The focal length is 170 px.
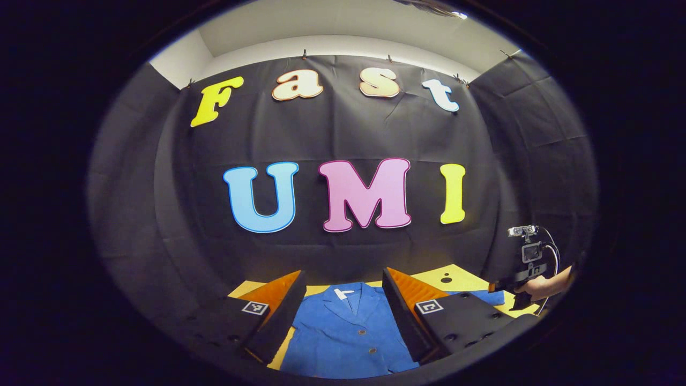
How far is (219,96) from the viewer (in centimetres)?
53.8

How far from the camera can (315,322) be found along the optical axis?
0.387 metres

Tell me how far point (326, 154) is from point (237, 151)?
0.373 meters

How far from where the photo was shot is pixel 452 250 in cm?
70.4

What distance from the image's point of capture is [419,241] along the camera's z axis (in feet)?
2.244

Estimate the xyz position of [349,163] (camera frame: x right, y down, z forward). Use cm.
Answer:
(2.6, -14.5, 60.8)

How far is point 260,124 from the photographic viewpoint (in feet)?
1.892

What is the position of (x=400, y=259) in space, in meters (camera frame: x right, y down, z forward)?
(0.257, 0.310, 0.690)

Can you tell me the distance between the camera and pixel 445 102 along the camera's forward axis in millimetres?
584

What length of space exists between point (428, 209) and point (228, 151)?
891 millimetres

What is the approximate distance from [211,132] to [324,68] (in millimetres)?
604

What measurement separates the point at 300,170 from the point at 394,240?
1.609 ft

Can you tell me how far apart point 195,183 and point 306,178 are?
0.564 meters

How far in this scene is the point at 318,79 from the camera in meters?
0.554

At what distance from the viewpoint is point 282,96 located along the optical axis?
1.839 ft

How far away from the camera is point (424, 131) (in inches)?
23.56

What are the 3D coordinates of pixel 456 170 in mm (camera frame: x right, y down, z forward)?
(497, -140, 622)

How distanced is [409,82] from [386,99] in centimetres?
18.9
